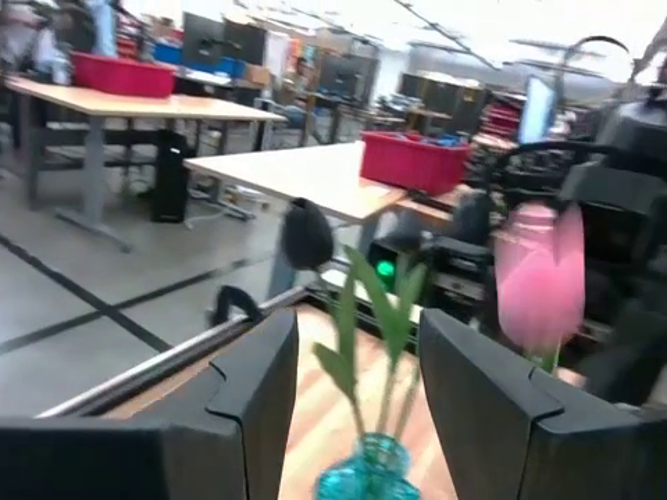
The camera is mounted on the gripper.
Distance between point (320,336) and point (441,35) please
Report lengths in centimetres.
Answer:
496.4
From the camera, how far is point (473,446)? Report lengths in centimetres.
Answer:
7.8
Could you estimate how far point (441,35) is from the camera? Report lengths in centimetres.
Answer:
488.9
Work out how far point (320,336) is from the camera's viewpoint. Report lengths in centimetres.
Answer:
74.6
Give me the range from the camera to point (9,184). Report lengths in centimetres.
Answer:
341.4
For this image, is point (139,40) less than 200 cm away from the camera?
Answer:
no
